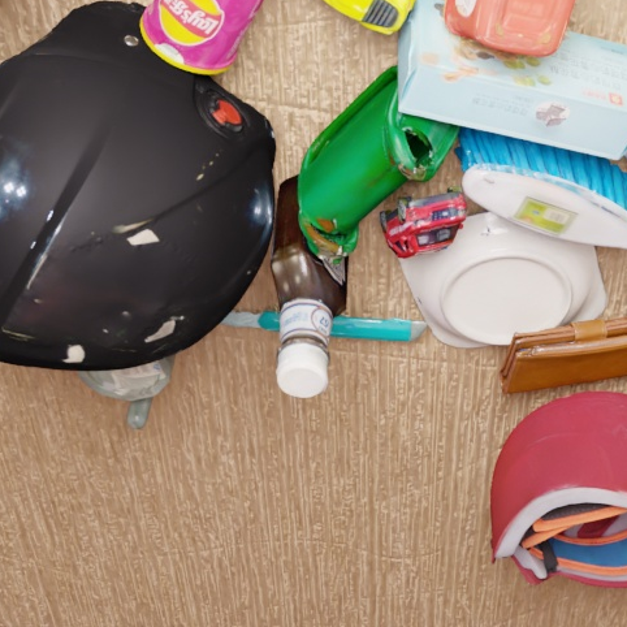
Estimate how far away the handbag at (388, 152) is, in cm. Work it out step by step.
Edges: (320, 258), (455, 126)
Real span ≈ 14.0 cm
Apparent span = √((455 - 320)² + (258 - 126)²) = 189 px
Focal length ≈ 1190 px
Distance = focal length × real span / apparent span = 1190 × 14.0 / 189 = 88.1 cm
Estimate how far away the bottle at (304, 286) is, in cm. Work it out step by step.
Edges: (296, 176), (296, 397)
Real span ≈ 16.8 cm
Apparent span = 397 - 176 = 221 px
Distance = focal length × real span / apparent span = 1190 × 16.8 / 221 = 90.5 cm
